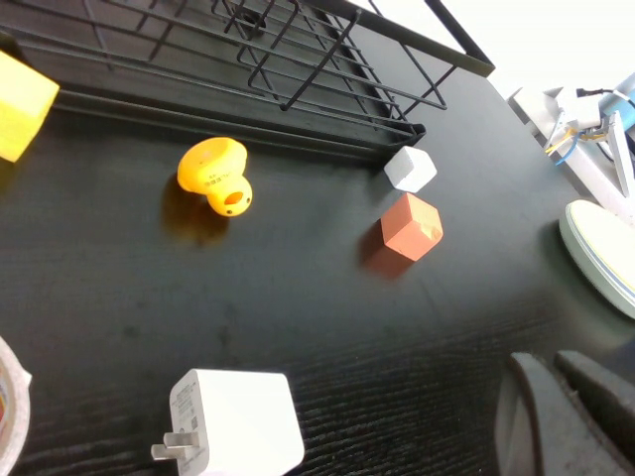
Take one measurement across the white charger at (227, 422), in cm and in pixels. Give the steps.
True size ~ 5.9 cm
Edge pixels: (172, 422), (298, 422)
Apparent size = 298 - 172 = 126 px
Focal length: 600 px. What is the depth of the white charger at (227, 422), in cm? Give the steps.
Distance from the camera = focal length * true size / apparent size = 600 * 5.9 / 126 = 28.1 cm
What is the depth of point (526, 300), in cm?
60.5
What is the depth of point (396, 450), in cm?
36.2
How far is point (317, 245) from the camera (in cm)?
44.7
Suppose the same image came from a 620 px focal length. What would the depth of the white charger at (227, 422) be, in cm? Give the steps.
Distance from the camera = focal length * true size / apparent size = 620 * 5.9 / 126 = 29.0 cm
